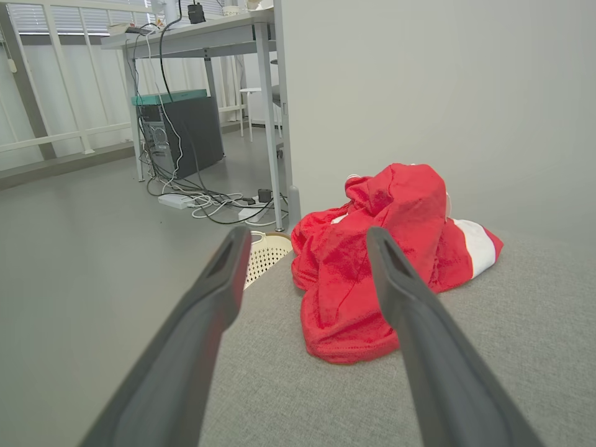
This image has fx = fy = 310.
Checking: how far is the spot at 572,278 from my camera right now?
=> 12.2 inches
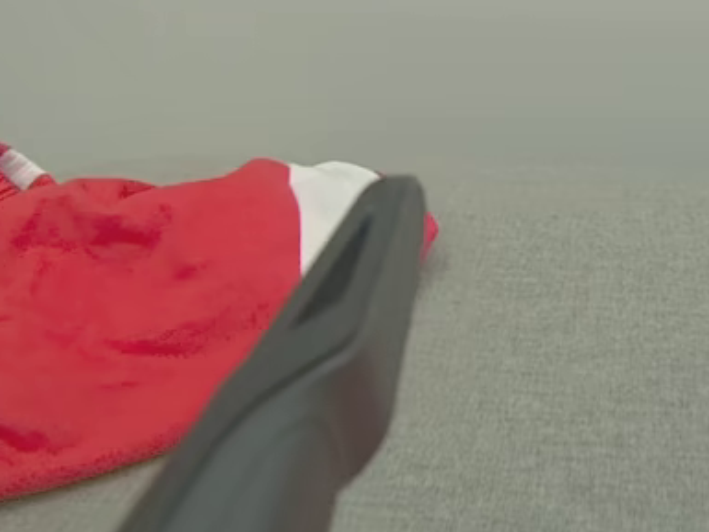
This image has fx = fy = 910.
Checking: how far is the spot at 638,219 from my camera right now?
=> 14.9 inches
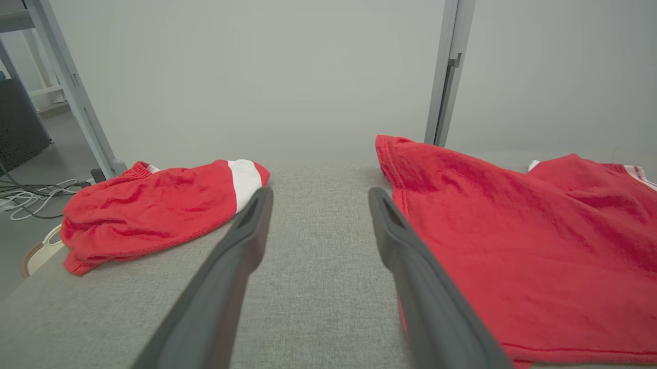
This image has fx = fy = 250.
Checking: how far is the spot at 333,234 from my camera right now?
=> 10.5 inches
